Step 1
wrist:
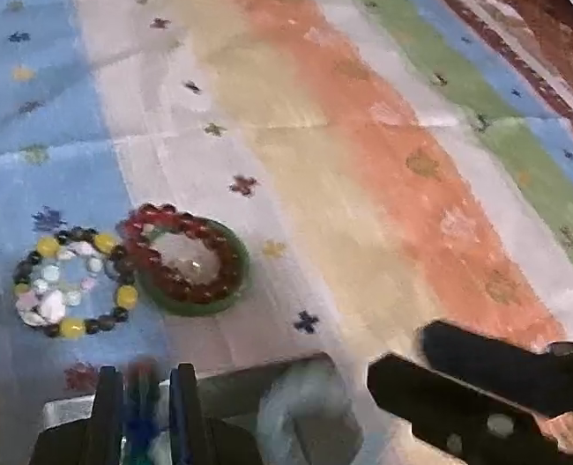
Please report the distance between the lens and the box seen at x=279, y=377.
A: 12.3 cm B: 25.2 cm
B
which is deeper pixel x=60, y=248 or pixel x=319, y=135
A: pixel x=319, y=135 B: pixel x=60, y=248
A
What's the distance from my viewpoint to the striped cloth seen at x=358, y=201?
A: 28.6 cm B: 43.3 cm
B
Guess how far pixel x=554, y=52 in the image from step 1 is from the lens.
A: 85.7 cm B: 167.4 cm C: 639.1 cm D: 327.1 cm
A
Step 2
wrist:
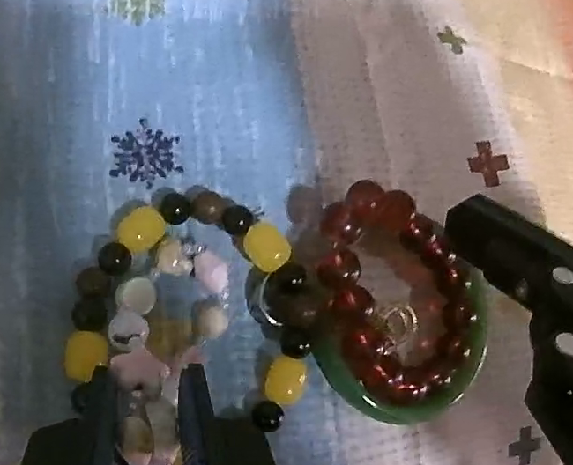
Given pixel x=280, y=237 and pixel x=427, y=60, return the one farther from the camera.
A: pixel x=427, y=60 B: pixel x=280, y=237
A
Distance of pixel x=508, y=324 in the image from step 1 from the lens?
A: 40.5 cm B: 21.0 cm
A
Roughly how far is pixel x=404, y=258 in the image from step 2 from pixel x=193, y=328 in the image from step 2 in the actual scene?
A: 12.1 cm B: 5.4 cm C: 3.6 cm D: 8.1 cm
D
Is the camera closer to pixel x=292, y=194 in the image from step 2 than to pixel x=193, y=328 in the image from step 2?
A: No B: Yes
A
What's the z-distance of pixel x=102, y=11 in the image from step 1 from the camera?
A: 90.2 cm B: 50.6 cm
B
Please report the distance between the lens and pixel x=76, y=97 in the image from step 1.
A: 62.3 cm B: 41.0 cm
B
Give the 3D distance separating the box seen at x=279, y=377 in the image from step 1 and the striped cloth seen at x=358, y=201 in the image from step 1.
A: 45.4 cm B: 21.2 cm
B
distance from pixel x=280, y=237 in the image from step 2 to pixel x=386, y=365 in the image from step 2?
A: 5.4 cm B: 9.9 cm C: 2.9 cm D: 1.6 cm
A
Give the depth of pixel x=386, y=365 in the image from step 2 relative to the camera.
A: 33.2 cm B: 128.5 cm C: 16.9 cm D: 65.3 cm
C
